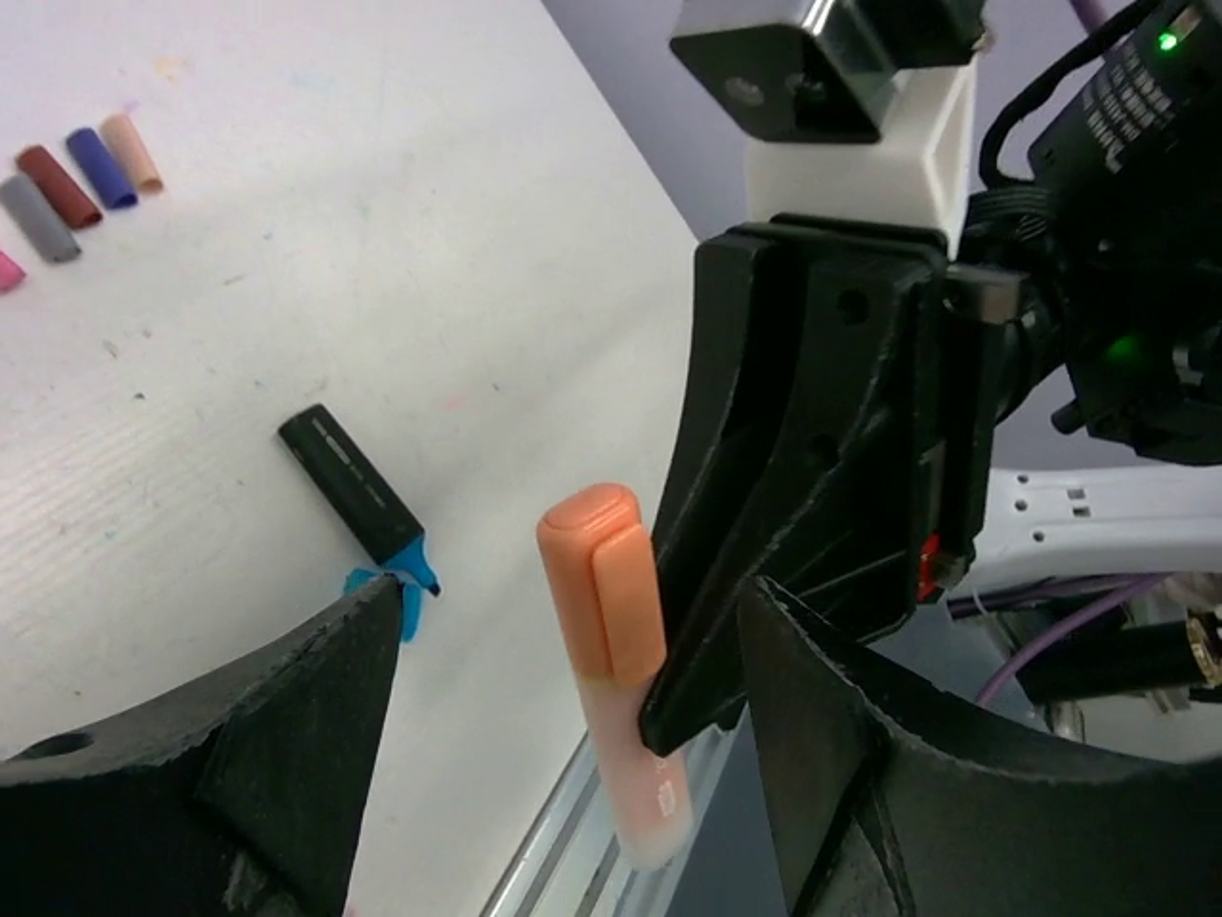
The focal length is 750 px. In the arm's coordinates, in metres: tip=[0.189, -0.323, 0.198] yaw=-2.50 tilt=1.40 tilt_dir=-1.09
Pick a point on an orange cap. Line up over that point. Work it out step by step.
Orange cap: pixel (596, 549)
Going straight down, the gripper lands at: (581, 587)
Error right in the picture ≈ -0.002 m
Error up in the picture ≈ 0.005 m
Picture right, in the arm's axes = (cos(yaw), sin(yaw)) = (cos(-2.50), sin(-2.50)) = (-0.801, -0.598)
Picture up, in the arm's axes = (-sin(yaw), cos(yaw)) = (0.598, -0.801)
Move = error right × picture right + error up × picture up = -0.002 × (-0.801, -0.598) + 0.005 × (0.598, -0.801) = (0.005, -0.003) m
Goal = tip + move = (0.189, -0.323) + (0.005, -0.003) = (0.194, -0.326) m
Length of the move = √(0.005² + (-0.003)²) = 0.006 m
Lined up before moving (within 0.02 m)? 0.006 < 0.02, so yes
